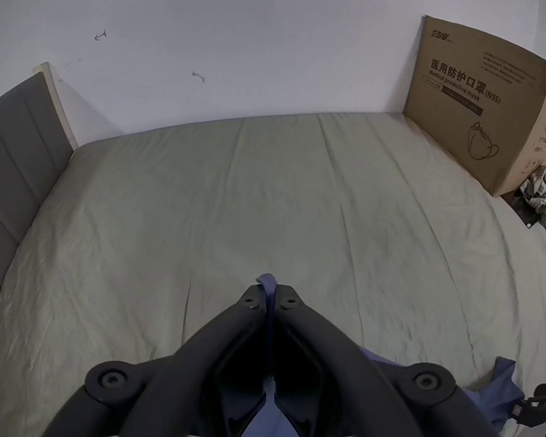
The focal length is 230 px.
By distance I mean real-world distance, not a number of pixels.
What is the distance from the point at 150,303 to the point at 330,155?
0.56 metres

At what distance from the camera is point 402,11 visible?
526mm

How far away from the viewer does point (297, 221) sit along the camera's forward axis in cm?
45.9

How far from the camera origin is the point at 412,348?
287 millimetres

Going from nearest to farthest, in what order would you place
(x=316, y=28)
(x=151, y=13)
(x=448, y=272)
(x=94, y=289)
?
(x=94, y=289) → (x=448, y=272) → (x=151, y=13) → (x=316, y=28)

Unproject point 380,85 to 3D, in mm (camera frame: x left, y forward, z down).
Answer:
(-470, 787, -556)

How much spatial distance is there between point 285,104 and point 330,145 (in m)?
0.29

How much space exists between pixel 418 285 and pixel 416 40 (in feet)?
3.17

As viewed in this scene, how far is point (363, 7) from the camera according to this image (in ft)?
1.71

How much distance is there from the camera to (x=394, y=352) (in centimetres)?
28.8

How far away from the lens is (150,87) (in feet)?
2.09

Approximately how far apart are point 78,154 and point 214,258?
0.76 meters

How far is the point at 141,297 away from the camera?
1.108 ft

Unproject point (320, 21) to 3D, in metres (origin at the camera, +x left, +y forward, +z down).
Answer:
(-0.166, 0.564, -0.663)

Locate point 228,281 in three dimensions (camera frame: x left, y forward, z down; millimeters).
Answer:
(74, 371, 107)

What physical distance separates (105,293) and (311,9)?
0.96 metres

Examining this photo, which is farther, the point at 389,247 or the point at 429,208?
the point at 429,208

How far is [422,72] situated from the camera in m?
0.70

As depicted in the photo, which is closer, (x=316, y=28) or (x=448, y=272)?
(x=448, y=272)

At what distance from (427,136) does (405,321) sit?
0.79m

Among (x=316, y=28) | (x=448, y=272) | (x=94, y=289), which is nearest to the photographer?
(x=94, y=289)

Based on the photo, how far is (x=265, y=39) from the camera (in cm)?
59.5

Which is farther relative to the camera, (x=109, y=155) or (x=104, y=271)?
(x=109, y=155)
